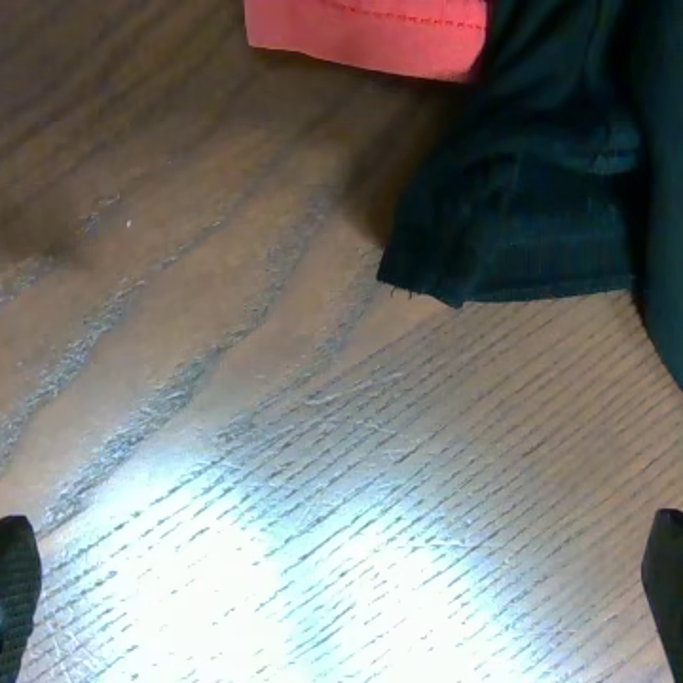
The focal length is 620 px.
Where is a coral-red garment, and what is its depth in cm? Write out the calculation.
Position in the image: (399, 36)
Endpoints: (249, 40), (482, 40)
Span in the image = 482 - 249 = 233 px
Real span: about 5.3 cm
Distance = focal length * real span / span in the image = 620 * 5.3 / 233 = 14.1 cm
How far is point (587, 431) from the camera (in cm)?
18.7
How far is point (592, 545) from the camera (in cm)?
19.5
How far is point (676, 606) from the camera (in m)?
0.084
